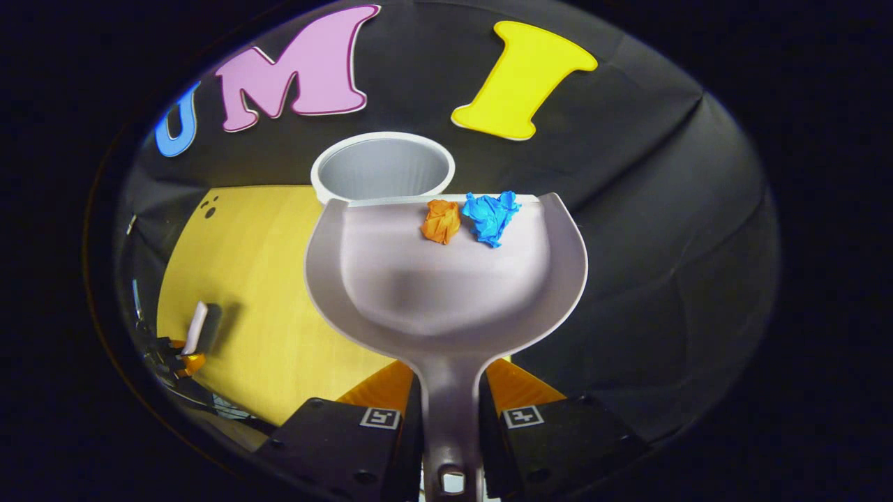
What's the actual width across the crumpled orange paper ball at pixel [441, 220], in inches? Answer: 1.2 inches
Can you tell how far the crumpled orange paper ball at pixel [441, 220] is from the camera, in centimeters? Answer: 17.8 centimeters
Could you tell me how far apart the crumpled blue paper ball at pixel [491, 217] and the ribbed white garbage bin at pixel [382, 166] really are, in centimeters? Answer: 31.3 centimeters
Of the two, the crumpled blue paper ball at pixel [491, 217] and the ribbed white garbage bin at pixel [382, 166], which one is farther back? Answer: the ribbed white garbage bin
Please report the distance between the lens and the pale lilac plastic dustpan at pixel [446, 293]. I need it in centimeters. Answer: 16.8 centimeters
